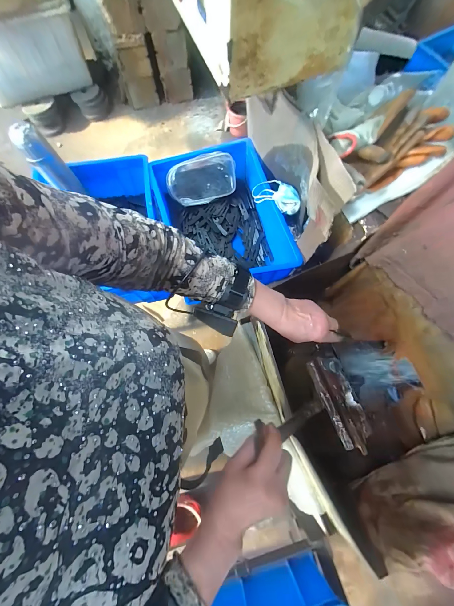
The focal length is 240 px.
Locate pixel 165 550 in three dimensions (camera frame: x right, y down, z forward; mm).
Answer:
(-50, 198, 178)

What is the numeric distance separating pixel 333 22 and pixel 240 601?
94.9cm

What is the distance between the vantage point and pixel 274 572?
0.468 metres

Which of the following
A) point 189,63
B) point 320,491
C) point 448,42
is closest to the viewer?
point 320,491

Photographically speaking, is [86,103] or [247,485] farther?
[86,103]

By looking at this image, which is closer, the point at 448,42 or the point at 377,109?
the point at 377,109

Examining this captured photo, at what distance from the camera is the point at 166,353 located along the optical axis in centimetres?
20.8

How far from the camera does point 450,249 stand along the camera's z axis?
13.38 inches

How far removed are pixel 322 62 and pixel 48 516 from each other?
0.587 metres

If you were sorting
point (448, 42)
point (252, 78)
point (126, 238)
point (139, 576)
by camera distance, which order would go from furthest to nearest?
point (448, 42)
point (252, 78)
point (126, 238)
point (139, 576)

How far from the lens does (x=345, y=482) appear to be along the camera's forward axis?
507mm

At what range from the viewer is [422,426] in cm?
43.4

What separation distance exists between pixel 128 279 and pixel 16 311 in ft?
0.458

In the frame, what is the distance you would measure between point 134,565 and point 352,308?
54.6cm

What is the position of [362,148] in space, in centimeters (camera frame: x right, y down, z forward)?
(23.9, -27.0, 44.6)

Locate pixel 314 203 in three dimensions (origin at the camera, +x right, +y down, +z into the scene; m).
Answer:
(0.172, -0.193, 0.489)

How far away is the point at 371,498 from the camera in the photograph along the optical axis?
1.488 ft

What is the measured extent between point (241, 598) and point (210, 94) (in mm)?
2509

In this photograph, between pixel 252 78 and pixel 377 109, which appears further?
pixel 377 109

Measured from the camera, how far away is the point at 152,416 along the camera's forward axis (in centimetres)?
18.3

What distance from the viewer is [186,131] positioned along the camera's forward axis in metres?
1.788

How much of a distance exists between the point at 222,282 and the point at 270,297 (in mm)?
83

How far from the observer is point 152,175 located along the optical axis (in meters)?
0.719
